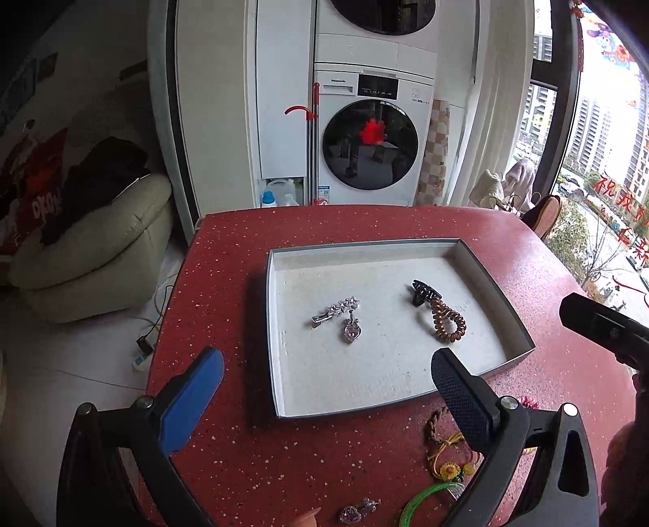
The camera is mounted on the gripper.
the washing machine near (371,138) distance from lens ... 1084 millimeters
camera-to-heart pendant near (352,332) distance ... 263 millimeters
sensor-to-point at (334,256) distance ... 337 millimeters
